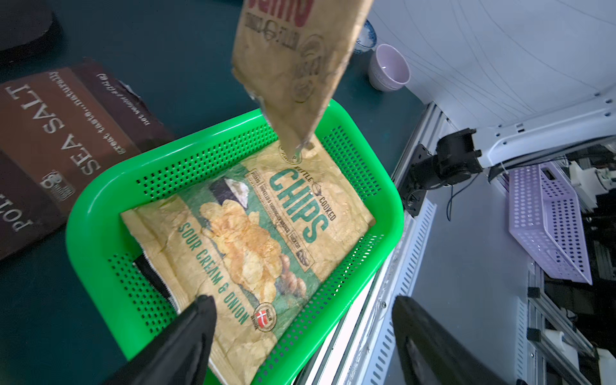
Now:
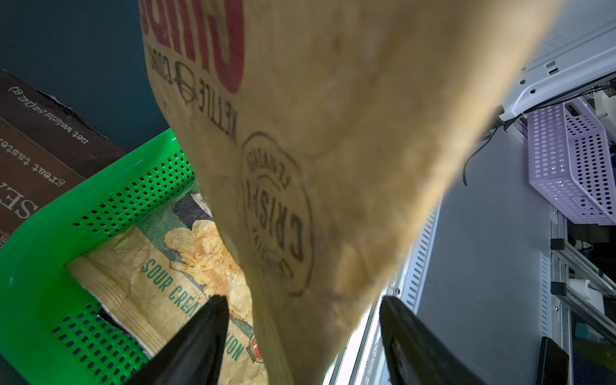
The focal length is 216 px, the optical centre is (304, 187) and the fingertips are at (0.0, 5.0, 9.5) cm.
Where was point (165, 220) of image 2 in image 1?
[202, 194]
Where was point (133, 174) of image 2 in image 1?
[186, 152]
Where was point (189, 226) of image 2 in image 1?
[220, 203]
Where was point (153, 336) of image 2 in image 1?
[177, 288]
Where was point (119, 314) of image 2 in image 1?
[155, 262]
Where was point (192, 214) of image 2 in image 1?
[223, 193]
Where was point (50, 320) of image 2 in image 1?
[106, 252]
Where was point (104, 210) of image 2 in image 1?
[158, 176]
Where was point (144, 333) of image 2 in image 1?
[171, 283]
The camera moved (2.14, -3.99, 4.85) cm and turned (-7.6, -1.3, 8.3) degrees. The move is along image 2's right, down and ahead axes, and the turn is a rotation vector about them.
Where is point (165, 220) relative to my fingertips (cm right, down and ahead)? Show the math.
In image 1: (202, 194)
Lens distortion: small
Corrected for the turn = (202, 194) rotated by (7.6, 1.3, -8.3) degrees = (208, 180)
Parallax in x = 208 - 165 = 43 px
Pixels from centre = 208 - 304 = -96 px
Depth = (focal length * move right - pixels from centre * move ahead) / parallax = (216 * 2.14 - (-96) * 4.85) / 43 = (462.24 - (-465.6)) / 43 = 927.84 / 43 = 21.6 cm
Right of the camera: about -13.9 cm
Down from the camera: about 3.1 cm
Offset = (right, down, depth) - fingertips = (-13.9, 3.1, 21.6) - (0.0, 5.0, 9.5) = (-13.9, -1.9, 12.1) cm
Between the fingers? no
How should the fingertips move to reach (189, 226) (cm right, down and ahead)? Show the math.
In image 1: (220, 203)
Lens distortion: small
Corrected for the turn = (220, 203) rotated by (7.6, 1.3, -8.3) degrees = (227, 186)
Parallax in y = 186 - 226 = -40 px
Pixels from centre = 186 - 187 = -1 px
Depth = (focal length * move down - pixels from centre * move ahead) / parallax = (216 * (-3.99) - (-1) * 4.85) / (-40) = (-861.84 - (-4.85)) / (-40) = -856.99 / (-40) = 21.4 cm
Right of the camera: about -11.5 cm
Down from the camera: about 3.7 cm
Offset = (right, down, depth) - fingertips = (-11.5, 3.7, 21.4) - (0.0, 5.0, 9.5) = (-11.5, -1.3, 11.9) cm
Between the fingers? no
